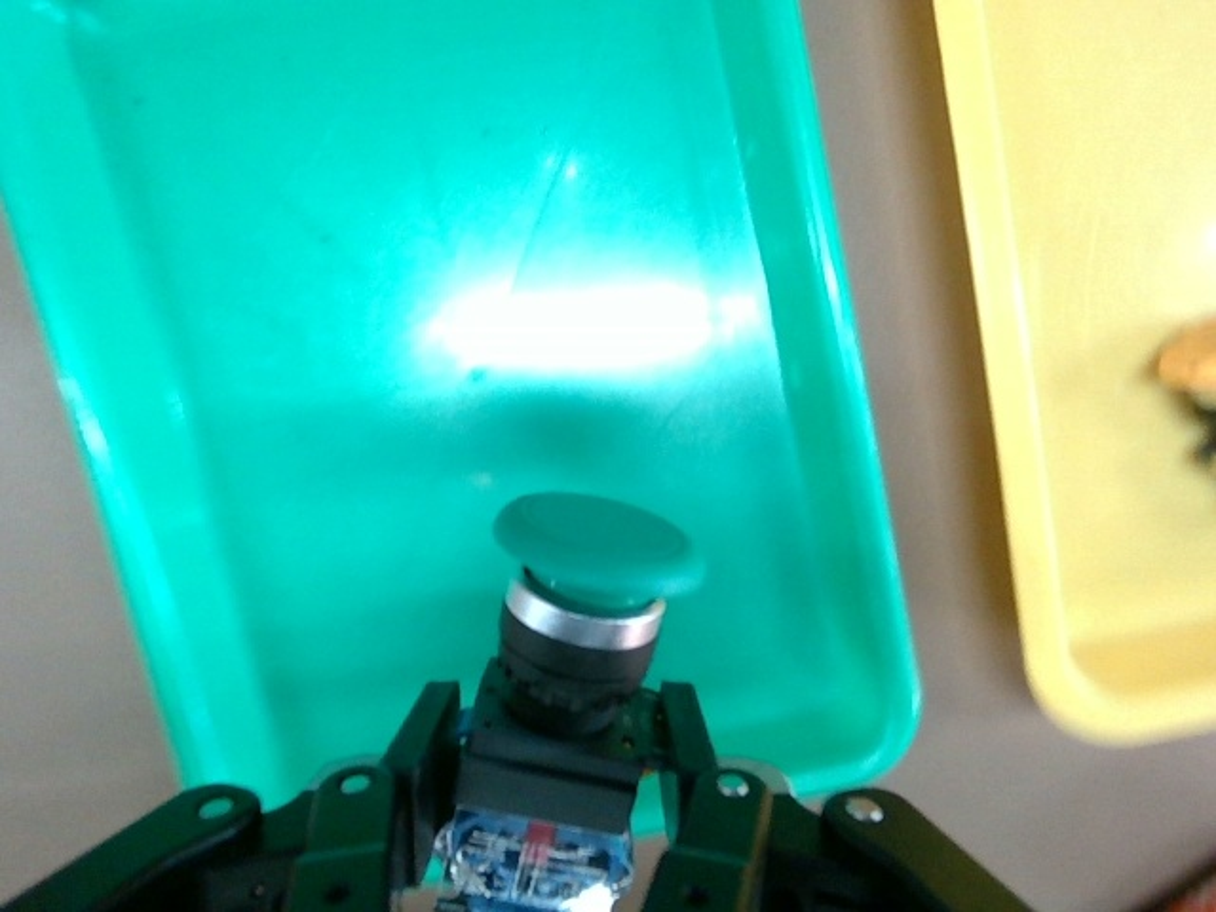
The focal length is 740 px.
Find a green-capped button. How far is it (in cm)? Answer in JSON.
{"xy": [610, 555], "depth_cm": 14.4}
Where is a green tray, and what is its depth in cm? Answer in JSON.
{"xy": [382, 266], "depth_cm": 25.2}
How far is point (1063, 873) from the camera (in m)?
0.287
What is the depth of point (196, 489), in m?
0.256
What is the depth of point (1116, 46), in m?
0.251
